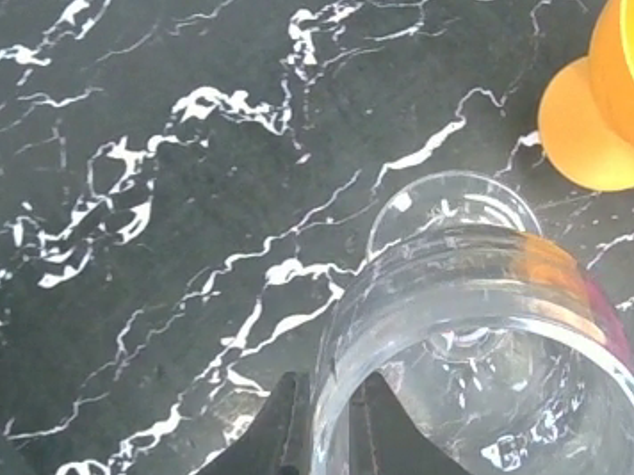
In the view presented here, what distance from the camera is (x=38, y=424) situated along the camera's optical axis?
17.33 inches

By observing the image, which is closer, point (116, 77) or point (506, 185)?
point (506, 185)

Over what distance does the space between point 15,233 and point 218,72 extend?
0.149 meters

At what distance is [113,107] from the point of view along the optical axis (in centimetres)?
44.8

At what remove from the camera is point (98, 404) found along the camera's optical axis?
0.437 metres

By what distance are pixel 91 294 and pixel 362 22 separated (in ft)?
0.708

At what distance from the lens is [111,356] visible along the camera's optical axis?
43.8 centimetres

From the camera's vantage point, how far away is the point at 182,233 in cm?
43.9

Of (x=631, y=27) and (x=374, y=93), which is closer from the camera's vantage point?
(x=631, y=27)

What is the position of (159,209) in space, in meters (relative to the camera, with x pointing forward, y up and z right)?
(0.441, 0.016, -0.089)

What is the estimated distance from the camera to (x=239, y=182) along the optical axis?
1.435 ft

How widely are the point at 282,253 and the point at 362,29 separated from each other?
132 mm

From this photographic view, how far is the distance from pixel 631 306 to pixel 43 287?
328 mm

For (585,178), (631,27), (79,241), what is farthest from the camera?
(79,241)

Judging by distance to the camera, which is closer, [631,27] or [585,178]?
[631,27]

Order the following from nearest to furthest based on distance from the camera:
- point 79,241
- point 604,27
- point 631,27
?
point 604,27, point 631,27, point 79,241

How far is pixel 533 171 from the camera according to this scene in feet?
1.380

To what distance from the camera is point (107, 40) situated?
0.451 metres

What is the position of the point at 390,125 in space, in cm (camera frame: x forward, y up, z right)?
(43.1, 6.1, 4.1)

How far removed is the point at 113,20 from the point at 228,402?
227 millimetres

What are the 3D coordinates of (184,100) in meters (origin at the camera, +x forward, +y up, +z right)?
(0.444, 0.077, -0.074)

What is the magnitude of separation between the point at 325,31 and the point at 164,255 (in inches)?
6.07

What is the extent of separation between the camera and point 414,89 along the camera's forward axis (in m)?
0.431
